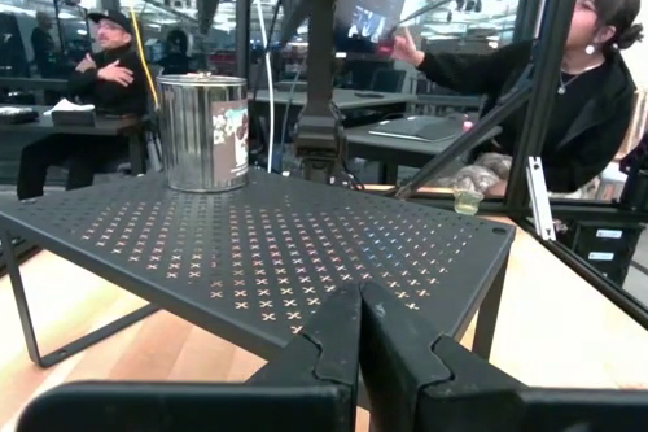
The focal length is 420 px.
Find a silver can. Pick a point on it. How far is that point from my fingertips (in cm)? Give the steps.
Where the fingertips would meet: at (354, 299), depth ≈ 11.0 cm
Silver can: at (204, 104), depth ≈ 33.6 cm
Forward = object depth − fingertip depth = 33.6 − 11.0 = 22.6 cm
Right of the fingertips ≈ -10.0 cm
Down from the fingertips ≈ -11.7 cm
Total distance = √(forward² + right² + down²) = √(22.6² + (-10.0)² + (-11.7)²) = 27.3 cm
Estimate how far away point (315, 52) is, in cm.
63.8
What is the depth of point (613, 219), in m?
0.785
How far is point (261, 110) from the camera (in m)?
1.504
